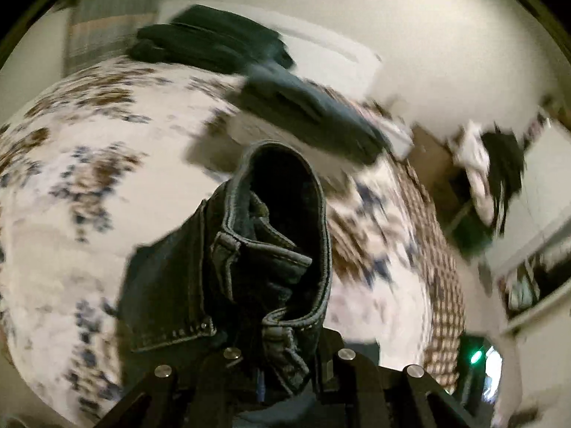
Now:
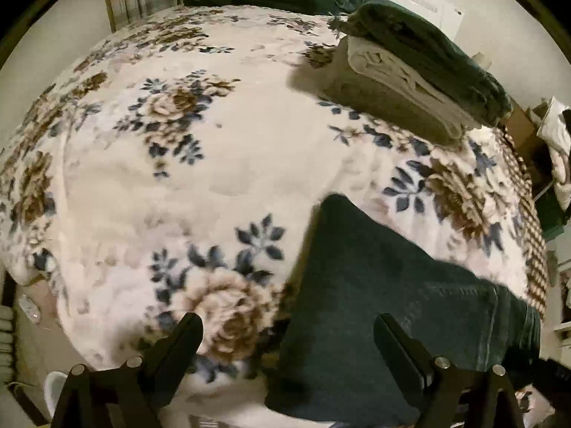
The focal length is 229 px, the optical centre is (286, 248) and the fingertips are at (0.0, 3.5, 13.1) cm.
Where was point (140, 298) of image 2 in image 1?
[69, 339]
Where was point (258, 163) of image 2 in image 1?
[151, 234]
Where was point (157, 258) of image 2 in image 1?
[80, 308]
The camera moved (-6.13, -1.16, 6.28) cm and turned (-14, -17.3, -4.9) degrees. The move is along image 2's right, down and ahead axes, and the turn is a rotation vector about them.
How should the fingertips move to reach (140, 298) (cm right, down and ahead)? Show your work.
Match in image 1: (69, 339)
Lens distortion: too large to triangulate
Depth ≈ 19.0 cm
Right of the camera ≈ -14.5 cm
Down from the camera ≈ 5.0 cm
Offset = (right, down, depth) - fingertips = (-14.5, 5.0, 19.0) - (0.0, 3.5, 13.1) = (-14.5, 1.5, 5.9) cm
Between the fingers? no
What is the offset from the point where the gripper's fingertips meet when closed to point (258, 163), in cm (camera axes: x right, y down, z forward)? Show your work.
Match in image 1: (151, 234)
Lens distortion: too large to triangulate
Depth ≈ 23.2 cm
Right of the camera ≈ -3.0 cm
Down from the camera ≈ -9.1 cm
Offset = (right, down, depth) - fingertips = (-3.0, -9.1, 23.2) - (0.0, 3.5, 13.1) = (-3.0, -12.6, 10.1) cm
Between the fingers? no
